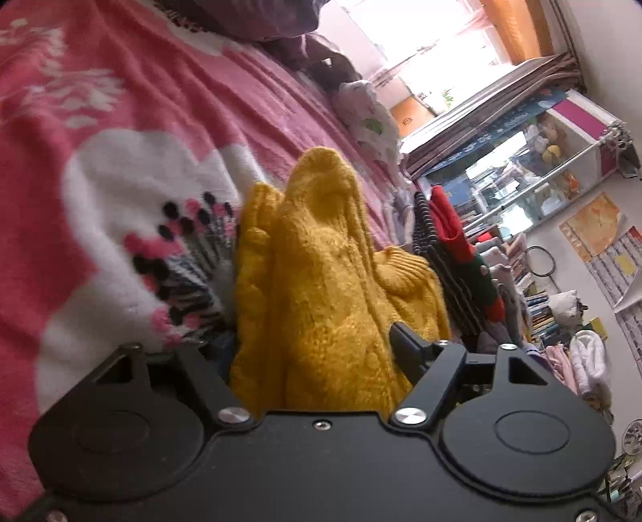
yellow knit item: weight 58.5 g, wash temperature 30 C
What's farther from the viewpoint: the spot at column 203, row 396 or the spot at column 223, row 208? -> The spot at column 223, row 208.
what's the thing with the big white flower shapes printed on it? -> It's a pink bed cover or blanket.
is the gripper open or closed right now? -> The gripper is open, with its two jaws spread apart.
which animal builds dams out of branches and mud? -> The beaver
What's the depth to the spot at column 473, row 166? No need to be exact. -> 197 cm.
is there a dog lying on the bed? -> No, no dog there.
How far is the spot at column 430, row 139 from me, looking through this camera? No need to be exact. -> 204 cm.
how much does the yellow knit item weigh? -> The yellow knit item weighs 58.5 g.
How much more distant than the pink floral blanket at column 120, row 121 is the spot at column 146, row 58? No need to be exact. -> 4 cm.
